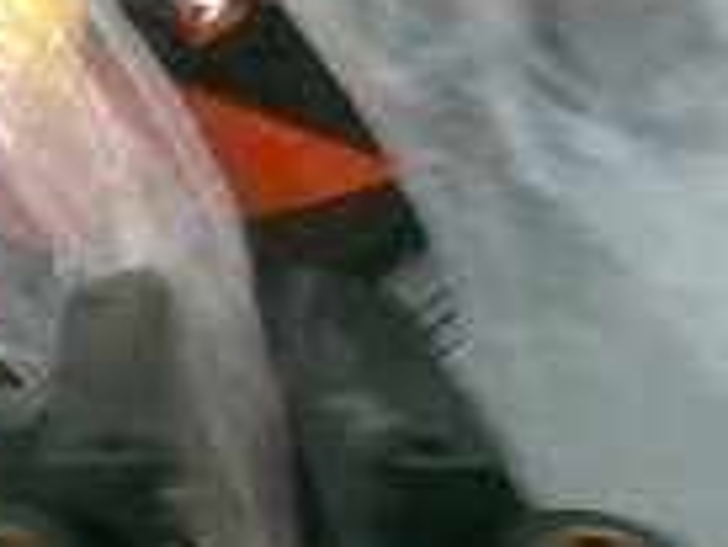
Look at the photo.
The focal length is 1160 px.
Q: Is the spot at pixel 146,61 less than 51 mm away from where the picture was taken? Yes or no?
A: no
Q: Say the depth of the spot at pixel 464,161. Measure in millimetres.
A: The camera is 133 mm from the spot at pixel 464,161.
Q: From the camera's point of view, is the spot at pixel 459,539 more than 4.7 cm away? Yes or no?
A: yes
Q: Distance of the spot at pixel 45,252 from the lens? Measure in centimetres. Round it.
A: The depth is 12 cm.
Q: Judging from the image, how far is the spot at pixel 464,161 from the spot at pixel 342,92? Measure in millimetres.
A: About 15 mm apart.
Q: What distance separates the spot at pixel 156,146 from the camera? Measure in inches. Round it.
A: Close to 5 in.
